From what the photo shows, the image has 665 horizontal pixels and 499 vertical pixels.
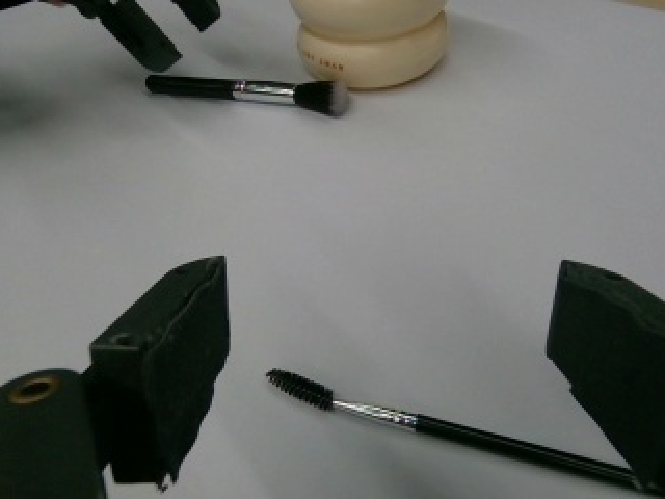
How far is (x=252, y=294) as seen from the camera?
0.648 ft

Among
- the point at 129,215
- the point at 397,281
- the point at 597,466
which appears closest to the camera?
the point at 597,466

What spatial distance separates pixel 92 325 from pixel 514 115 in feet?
0.800

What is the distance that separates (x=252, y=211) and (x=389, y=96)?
4.82 inches

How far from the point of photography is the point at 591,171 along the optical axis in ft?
0.722

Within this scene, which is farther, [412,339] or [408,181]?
[408,181]

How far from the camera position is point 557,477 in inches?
5.32

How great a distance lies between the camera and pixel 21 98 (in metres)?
0.349

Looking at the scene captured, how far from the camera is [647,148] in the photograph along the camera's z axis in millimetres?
226

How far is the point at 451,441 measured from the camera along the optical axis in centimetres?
14.6

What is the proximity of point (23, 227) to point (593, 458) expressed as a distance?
283mm

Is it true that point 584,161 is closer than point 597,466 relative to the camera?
No

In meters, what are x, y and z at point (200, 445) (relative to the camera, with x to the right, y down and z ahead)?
(-0.046, 0.068, 0.157)

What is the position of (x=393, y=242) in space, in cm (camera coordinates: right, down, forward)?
(2.8, -0.3, 20.6)

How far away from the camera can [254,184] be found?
24.7 cm

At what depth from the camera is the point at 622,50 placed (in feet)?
0.952

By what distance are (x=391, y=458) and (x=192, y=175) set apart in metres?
0.186

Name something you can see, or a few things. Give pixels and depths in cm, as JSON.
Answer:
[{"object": "thin spoolie brush", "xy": [424, 423], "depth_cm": 14.9}]
